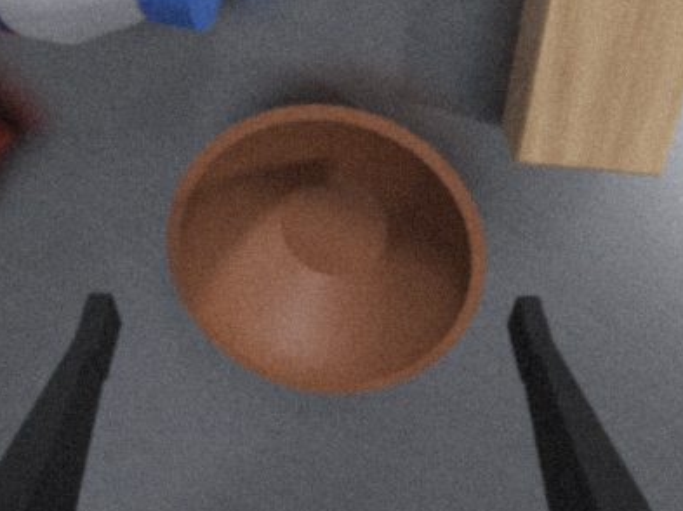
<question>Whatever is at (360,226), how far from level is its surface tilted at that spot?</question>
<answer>about 0°</answer>
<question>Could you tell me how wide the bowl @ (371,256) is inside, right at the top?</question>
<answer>about 87 mm</answer>
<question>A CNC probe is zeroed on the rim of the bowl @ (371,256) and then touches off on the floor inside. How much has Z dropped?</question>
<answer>about 27 mm</answer>
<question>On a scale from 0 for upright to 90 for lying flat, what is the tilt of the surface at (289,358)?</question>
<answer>about 33°</answer>
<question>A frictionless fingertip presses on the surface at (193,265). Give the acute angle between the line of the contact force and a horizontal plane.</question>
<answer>about 28°</answer>
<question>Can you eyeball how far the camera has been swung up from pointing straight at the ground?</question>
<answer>about 27°</answer>
